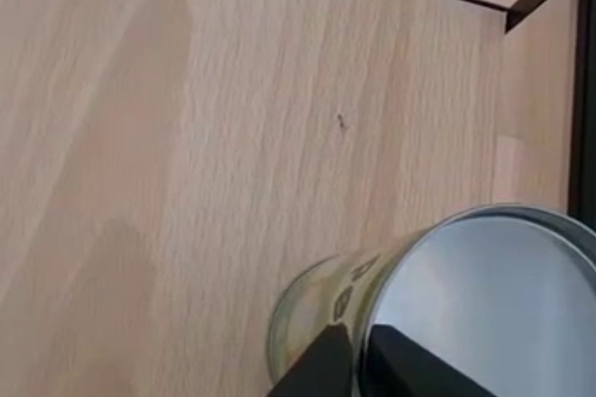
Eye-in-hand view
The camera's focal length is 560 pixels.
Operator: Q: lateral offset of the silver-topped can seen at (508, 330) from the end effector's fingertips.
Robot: right: 34 millimetres
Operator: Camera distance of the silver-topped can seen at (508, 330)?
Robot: 121 millimetres
